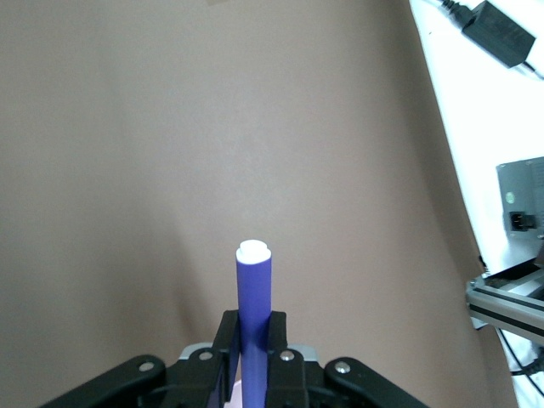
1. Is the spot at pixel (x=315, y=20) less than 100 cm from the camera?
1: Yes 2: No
1
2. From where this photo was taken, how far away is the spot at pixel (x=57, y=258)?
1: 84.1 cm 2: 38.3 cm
2
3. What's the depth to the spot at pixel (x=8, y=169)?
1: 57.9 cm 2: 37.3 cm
2
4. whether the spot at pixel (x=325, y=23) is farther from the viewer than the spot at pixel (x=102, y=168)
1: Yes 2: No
1
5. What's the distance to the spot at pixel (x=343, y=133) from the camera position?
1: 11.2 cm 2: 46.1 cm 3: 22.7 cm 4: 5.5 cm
2
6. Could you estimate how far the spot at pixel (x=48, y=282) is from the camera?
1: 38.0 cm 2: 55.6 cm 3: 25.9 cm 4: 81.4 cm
1
